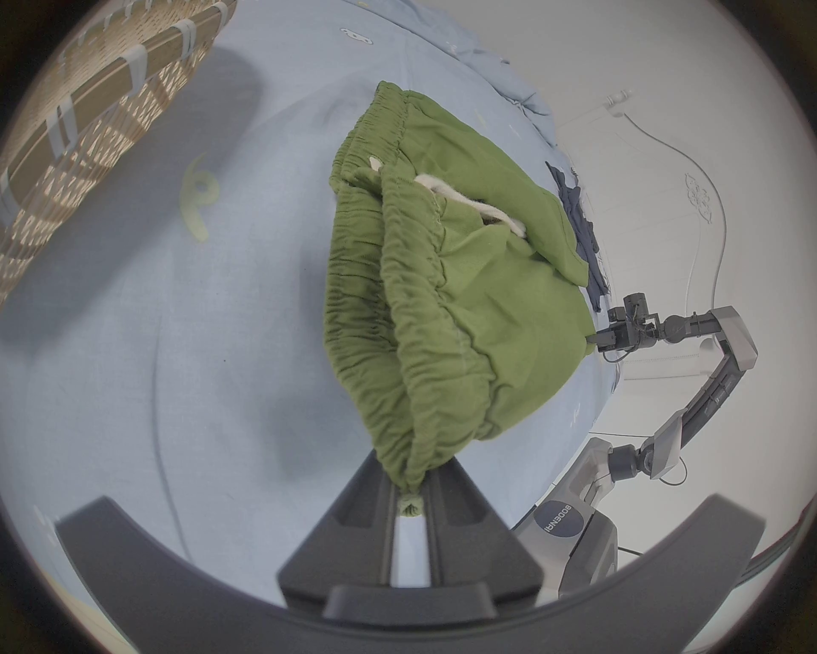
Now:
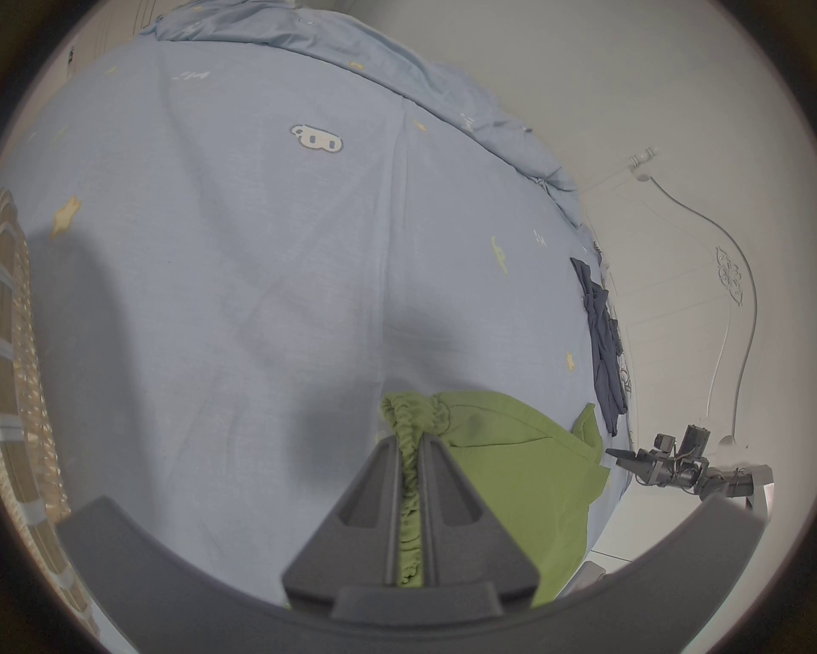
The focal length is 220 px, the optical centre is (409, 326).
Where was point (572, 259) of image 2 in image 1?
[548, 164]
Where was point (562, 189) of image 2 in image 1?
[537, 112]
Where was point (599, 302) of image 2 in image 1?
[573, 197]
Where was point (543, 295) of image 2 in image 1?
[520, 161]
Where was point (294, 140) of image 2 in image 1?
[343, 34]
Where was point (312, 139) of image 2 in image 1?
[354, 36]
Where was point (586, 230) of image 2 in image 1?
[563, 156]
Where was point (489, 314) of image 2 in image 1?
hidden
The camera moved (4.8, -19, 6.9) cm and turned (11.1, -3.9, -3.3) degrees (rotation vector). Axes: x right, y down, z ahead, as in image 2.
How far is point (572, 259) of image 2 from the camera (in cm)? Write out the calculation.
Same point in image 1: (548, 164)
Lens distortion: too large to triangulate
Estimated depth ≈ 48.9 cm
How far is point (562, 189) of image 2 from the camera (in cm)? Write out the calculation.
Same point in image 1: (537, 112)
Lens distortion: too large to triangulate
Estimated depth ≈ 57.3 cm
